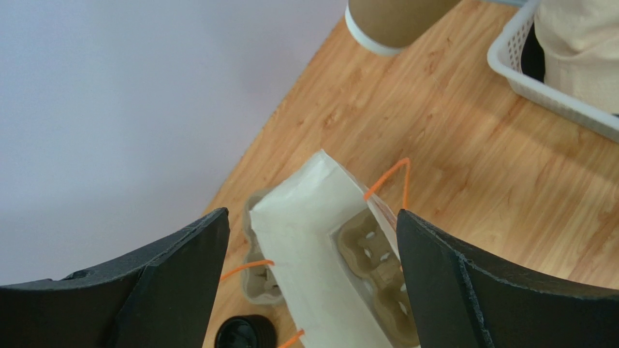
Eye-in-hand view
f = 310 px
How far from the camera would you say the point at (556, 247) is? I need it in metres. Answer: Roughly 0.445 metres.
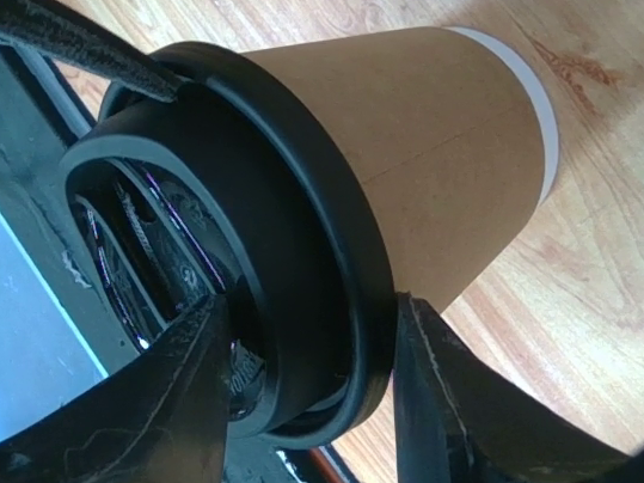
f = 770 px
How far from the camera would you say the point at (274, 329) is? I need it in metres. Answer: Roughly 0.132 metres.
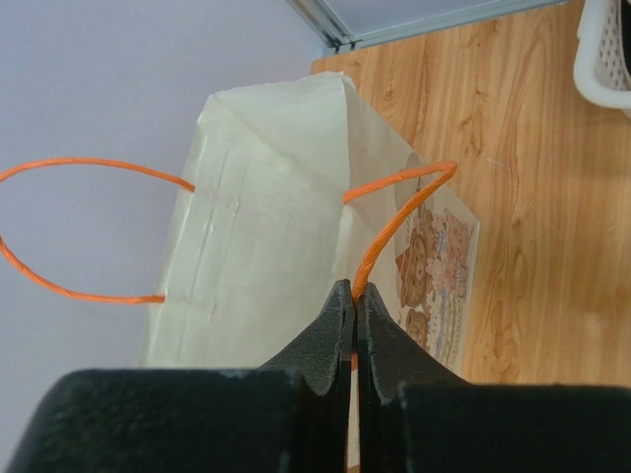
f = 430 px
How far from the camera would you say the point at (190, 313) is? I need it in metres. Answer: Roughly 0.312 metres.
